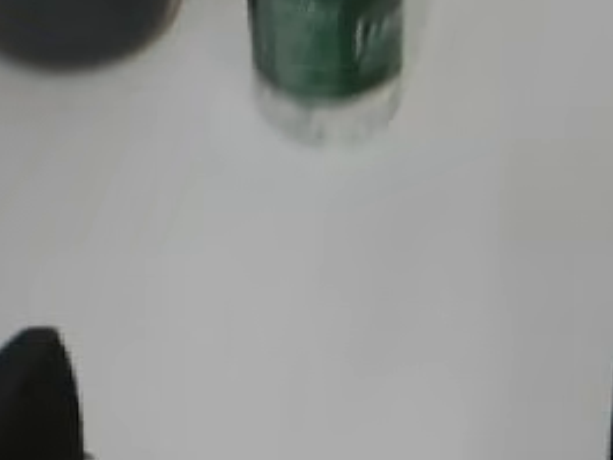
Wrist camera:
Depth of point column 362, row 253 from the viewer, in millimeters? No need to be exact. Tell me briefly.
The depth of point column 362, row 253 is 396mm.

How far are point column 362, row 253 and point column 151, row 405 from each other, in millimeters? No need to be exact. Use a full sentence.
From point column 362, row 253 to point column 151, row 405 it is 89mm.

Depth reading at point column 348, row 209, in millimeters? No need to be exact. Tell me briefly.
Point column 348, row 209 appears at a camera distance of 409mm.

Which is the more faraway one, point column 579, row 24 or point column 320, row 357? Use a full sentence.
Looking at point column 579, row 24 and point column 320, row 357, the one further back is point column 579, row 24.

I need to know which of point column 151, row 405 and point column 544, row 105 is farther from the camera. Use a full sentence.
Comparing how far point column 151, row 405 and point column 544, row 105 are from the camera, the farther is point column 544, row 105.

